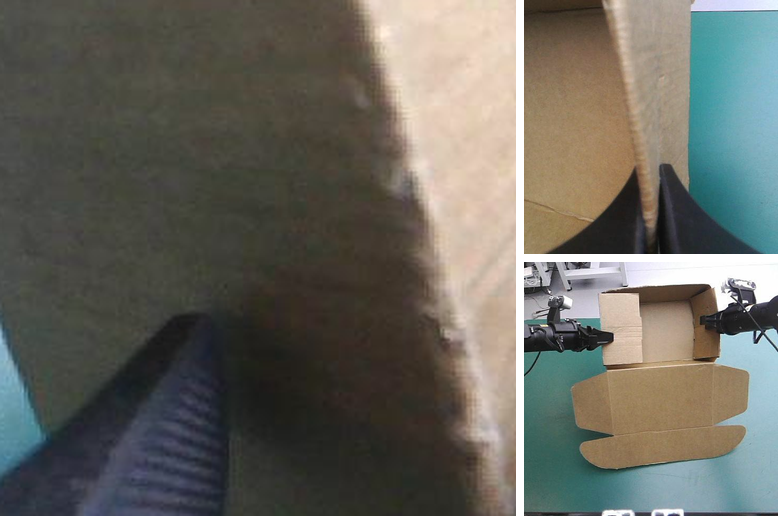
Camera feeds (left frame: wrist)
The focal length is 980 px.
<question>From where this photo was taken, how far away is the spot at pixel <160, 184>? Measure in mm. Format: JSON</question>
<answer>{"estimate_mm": 119}</answer>
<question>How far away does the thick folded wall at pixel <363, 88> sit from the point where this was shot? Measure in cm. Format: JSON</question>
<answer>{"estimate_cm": 9.0}</answer>
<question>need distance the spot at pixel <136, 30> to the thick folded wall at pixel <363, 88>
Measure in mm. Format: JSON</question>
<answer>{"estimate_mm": 31}</answer>
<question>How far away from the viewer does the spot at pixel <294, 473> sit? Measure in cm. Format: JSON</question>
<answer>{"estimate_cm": 12.8}</answer>
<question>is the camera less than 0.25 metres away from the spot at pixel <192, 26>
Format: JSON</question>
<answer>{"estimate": true}</answer>
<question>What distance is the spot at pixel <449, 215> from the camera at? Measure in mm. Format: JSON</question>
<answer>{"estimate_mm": 97}</answer>
